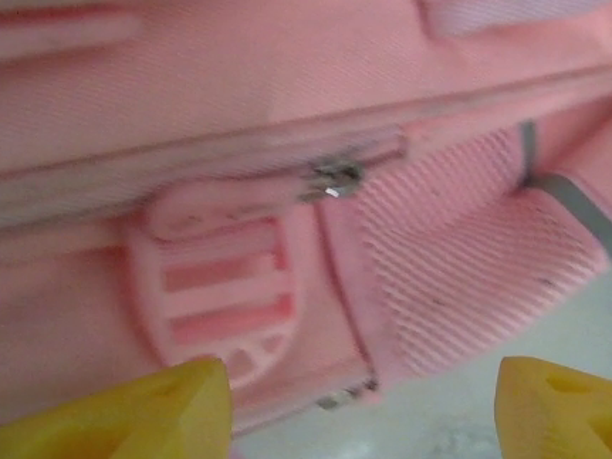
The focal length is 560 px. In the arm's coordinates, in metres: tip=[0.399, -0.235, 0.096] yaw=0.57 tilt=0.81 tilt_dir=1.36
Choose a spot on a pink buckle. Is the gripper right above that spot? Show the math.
Pink buckle: pixel (220, 293)
Spot straight below the gripper: (283, 357)
Error right in the picture ≈ -0.015 m
Error up in the picture ≈ 0.014 m
Picture right, in the arm's axes = (cos(yaw), sin(yaw)) = (cos(0.57), sin(0.57)) = (0.842, 0.540)
Picture up, in the arm's axes = (-sin(yaw), cos(yaw)) = (-0.540, 0.842)
Move = error right × picture right + error up × picture up = -0.015 × (0.842, 0.540) + 0.014 × (-0.540, 0.842) = (-0.020, 0.004) m
Goal = tip + move = (0.399, -0.235) + (-0.020, 0.004) = (0.379, -0.231) m
Length of the move = √((-0.020)² + 0.004²) = 0.02040 m
Lined up (within 0.02 m)? 0.02040 ≥ 0.02, so no
